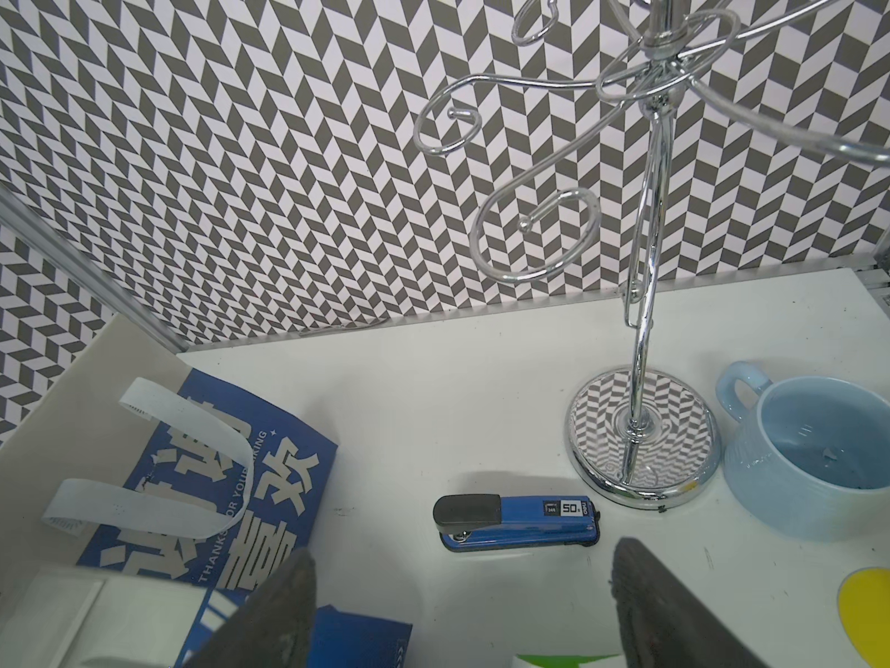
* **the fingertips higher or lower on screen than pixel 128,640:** higher
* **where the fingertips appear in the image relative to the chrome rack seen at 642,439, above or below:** below
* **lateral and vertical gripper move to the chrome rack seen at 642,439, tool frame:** 20 cm right; 16 cm down
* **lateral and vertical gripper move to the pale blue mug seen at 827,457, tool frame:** 33 cm right; 13 cm down
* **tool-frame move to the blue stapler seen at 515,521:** 7 cm right; 20 cm down; 18 cm forward
